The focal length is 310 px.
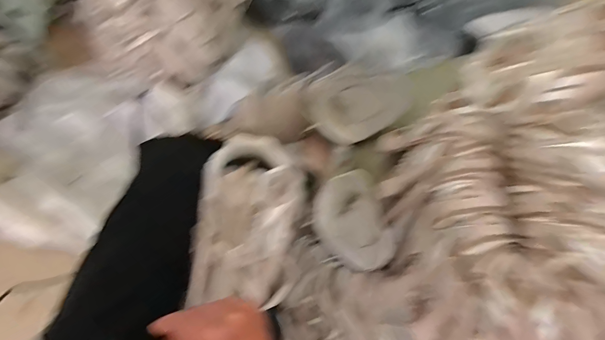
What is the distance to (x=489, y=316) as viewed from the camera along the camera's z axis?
1.423ft

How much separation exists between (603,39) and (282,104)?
0.604 meters

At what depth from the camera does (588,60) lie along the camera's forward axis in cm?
41.1

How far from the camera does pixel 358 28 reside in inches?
39.32

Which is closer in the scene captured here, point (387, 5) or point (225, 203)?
point (225, 203)

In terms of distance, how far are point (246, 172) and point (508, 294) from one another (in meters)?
0.402

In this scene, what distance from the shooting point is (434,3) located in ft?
3.200

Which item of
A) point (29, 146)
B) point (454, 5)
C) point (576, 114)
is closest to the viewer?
point (576, 114)

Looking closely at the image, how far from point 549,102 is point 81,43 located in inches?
46.27

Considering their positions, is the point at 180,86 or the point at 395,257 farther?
the point at 180,86

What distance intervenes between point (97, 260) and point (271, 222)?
0.771ft

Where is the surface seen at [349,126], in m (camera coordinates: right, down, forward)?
(0.125, -0.115, 0.815)

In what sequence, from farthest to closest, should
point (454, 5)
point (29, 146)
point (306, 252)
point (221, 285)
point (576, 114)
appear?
point (454, 5) → point (29, 146) → point (306, 252) → point (576, 114) → point (221, 285)

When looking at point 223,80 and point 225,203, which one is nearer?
point 225,203

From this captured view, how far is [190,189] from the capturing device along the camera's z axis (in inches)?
17.56

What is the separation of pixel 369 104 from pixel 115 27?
0.646m

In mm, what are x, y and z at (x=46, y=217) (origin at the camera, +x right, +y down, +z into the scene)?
(-557, 103, 669)

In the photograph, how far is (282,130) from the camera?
0.841 metres

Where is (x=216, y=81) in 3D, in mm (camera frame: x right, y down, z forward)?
(-252, -259, 901)

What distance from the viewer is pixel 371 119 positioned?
0.790m

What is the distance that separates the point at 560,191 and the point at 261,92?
65.6 cm

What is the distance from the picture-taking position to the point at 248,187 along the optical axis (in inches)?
16.04

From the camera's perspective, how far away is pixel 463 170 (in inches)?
19.97
